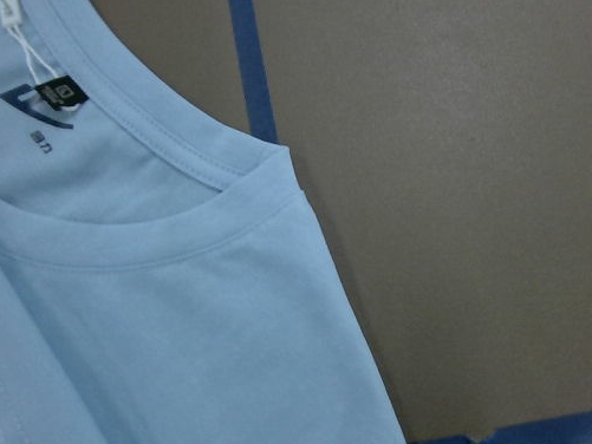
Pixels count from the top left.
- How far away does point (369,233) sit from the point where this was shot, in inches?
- Around 7.9 inches.
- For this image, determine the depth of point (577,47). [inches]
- I'd estimate 8.4 inches.
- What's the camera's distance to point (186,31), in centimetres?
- 23.1 centimetres.
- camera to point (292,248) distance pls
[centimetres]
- Close to 19.8 centimetres.
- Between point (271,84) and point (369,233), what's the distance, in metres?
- ~0.073 metres
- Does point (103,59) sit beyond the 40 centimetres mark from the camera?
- no
